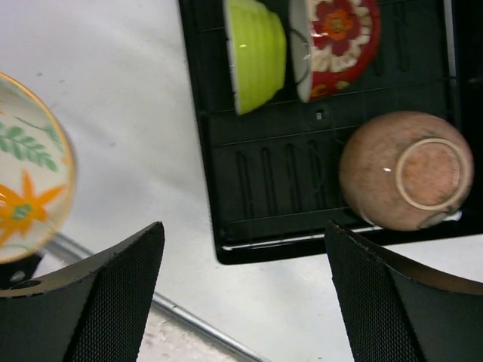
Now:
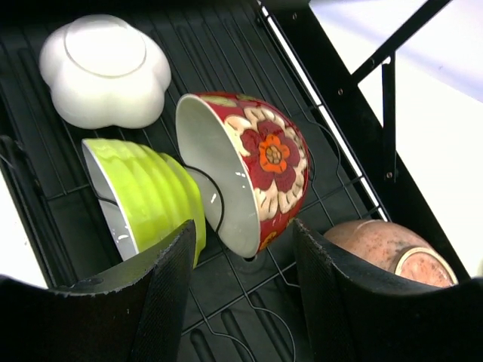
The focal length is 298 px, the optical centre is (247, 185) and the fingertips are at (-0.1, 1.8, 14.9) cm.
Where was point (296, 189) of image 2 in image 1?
[349, 58]
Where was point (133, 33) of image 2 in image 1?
out of view
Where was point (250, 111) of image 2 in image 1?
out of view
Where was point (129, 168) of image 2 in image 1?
[243, 18]
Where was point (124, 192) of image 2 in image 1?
[236, 36]
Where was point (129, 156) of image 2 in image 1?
[246, 9]
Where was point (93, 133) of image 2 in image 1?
out of view
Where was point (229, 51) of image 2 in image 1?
out of view
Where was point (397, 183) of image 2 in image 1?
[477, 89]
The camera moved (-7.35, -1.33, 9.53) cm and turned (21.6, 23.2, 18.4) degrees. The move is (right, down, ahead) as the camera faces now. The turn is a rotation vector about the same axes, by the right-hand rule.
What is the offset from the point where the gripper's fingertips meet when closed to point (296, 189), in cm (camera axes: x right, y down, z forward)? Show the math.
Match in image 1: (349, 58)
Lens distortion: small
Corrected for the turn = (349, 58) rotated by (-21.6, -23.2, -18.4) degrees = (199, 175)
Parallax in x = 199 - 296 = -97 px
Pixels from centre = 199 - 247 = -48 px
Depth = (focal length * move right - pixels from centre * move ahead) / parallax = (298 * (-7.35) - (-48) * 9.53) / (-97) = (-2190.3 - (-457.44)) / (-97) = -1732.86 / (-97) = 17.9 cm
Right of the camera = (x - centre x) * depth / focal length = (296 - 247) * 17.9 / 298 = 2.9 cm
Down from the camera = (y - centre y) * depth / focal length = (189 - 185) * 17.9 / 298 = 0.2 cm
From the fingertips = (right, down, depth) - fingertips = (2.9, 0.2, 17.9) - (-0.1, 1.8, 14.9) = (3.0, -1.6, 3.0) cm
Between the fingers? no
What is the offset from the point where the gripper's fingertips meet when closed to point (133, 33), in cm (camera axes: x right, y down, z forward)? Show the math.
Match in image 1: out of view, so can't triangulate
Depth ≈ 22.2 cm
Right of the camera ≈ -8.6 cm
Down from the camera ≈ -11.5 cm
From the fingertips = (right, down, depth) - fingertips = (-8.6, -11.5, 22.2) - (-0.1, 1.8, 14.9) = (-8.5, -13.3, 7.3) cm
Between the fingers? no
